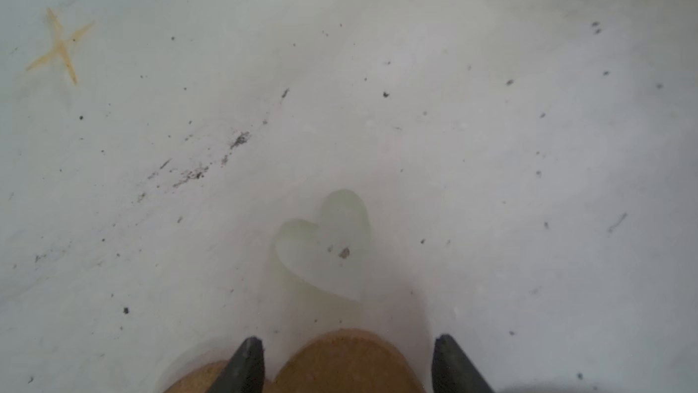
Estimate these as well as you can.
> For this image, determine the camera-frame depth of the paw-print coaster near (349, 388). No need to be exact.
The paw-print coaster near (349, 388) appears at a camera distance of 10 cm.
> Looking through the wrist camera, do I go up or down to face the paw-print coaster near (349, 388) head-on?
Pointing the TCP at the paw-print coaster near (349, 388) means moving it in the image down.
